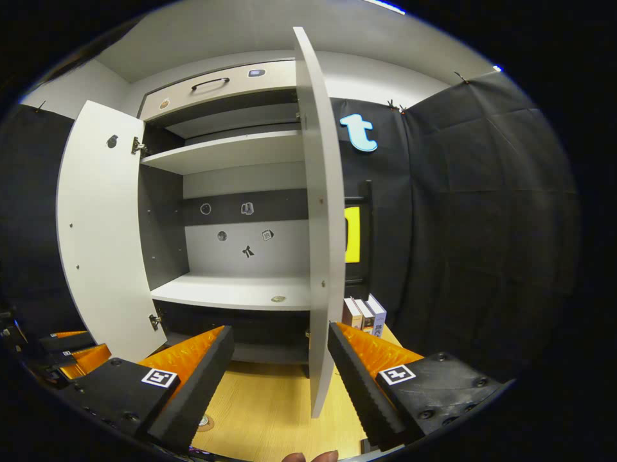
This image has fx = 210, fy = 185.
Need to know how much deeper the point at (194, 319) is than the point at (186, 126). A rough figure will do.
11 cm

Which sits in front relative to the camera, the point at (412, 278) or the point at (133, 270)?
The point at (133, 270)

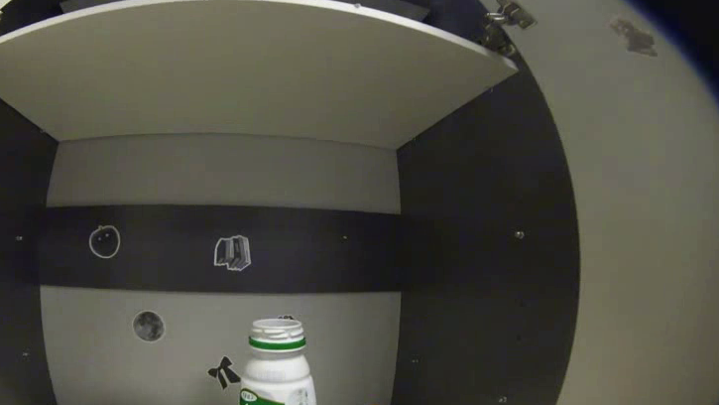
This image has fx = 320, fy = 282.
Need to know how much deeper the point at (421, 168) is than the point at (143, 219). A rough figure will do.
10 cm

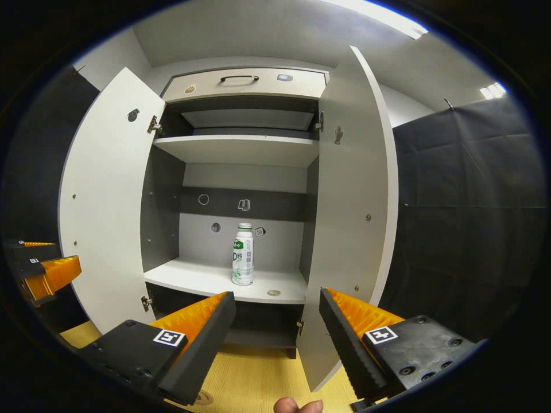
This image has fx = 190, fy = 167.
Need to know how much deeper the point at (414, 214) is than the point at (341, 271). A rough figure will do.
57 cm

